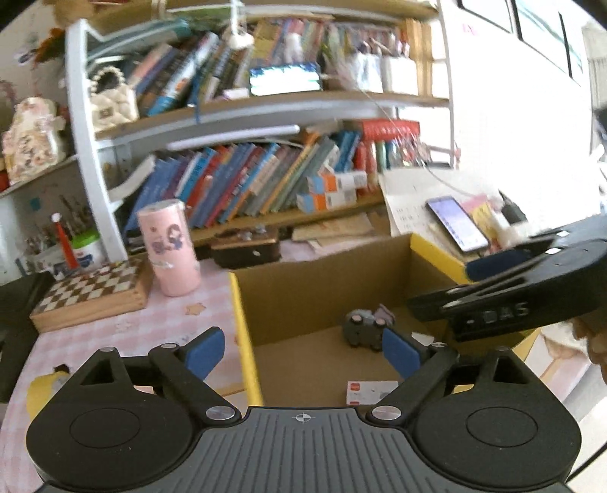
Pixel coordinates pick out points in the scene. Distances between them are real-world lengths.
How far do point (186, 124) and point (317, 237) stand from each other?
420 millimetres

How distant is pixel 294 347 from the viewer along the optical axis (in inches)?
14.08

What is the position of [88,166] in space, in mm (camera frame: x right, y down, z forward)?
(-443, -195, 431)

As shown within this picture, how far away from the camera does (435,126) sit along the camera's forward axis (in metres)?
0.771

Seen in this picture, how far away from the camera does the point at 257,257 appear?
1.784 feet

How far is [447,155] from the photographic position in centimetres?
75.2

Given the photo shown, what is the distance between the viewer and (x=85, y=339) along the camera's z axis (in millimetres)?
378

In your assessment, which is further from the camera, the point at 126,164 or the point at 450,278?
the point at 126,164

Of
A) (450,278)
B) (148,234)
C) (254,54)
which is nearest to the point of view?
(450,278)

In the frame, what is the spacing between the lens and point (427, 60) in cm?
63.3

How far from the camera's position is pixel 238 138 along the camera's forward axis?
0.586 meters

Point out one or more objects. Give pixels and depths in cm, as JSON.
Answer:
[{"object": "pink cup", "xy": [171, 247], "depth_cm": 44.5}, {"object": "chessboard box", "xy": [95, 292], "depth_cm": 42.8}, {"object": "grey toy car", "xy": [364, 328], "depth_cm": 32.9}, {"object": "cardboard box", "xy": [243, 334], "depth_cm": 22.6}]

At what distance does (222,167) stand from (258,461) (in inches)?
26.23

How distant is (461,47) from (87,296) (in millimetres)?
1443

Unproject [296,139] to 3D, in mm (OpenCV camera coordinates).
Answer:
(-23, -307, 669)

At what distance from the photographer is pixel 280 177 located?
2.245 ft

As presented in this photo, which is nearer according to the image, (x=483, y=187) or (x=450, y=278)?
(x=450, y=278)

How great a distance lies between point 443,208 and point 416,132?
1.205 ft
